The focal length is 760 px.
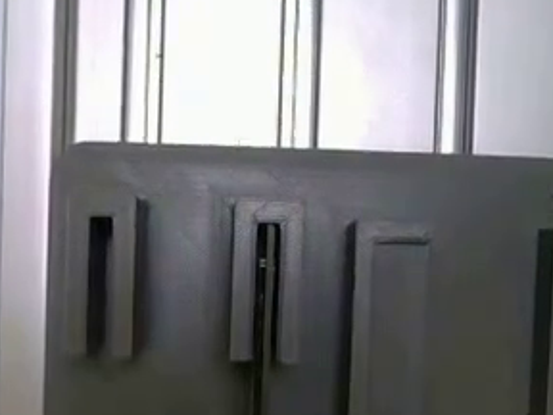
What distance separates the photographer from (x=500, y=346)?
187mm

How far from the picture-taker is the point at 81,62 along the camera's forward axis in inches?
7.65

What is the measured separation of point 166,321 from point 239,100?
0.059 meters

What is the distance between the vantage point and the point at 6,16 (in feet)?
0.635

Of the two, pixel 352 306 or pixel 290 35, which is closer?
pixel 352 306

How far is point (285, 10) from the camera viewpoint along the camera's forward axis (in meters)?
0.202

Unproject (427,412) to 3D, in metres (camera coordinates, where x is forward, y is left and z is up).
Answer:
(0.184, -0.037, -0.050)

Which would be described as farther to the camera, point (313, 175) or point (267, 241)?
point (313, 175)

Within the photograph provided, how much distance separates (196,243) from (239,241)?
14 millimetres

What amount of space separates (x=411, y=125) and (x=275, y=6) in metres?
0.046

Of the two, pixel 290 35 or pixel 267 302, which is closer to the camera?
pixel 267 302

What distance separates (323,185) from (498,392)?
0.066m

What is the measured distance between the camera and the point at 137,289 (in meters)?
0.180

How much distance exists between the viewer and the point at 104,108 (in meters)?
0.193

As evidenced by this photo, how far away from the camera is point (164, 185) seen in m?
0.184

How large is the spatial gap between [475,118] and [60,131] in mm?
106

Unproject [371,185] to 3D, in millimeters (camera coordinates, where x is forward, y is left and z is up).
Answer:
(189, -23, 5)

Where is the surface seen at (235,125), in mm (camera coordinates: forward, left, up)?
(196, 11, 20)

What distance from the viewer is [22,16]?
19.4 centimetres

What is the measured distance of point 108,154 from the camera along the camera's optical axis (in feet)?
0.606

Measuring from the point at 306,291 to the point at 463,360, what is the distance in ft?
0.138
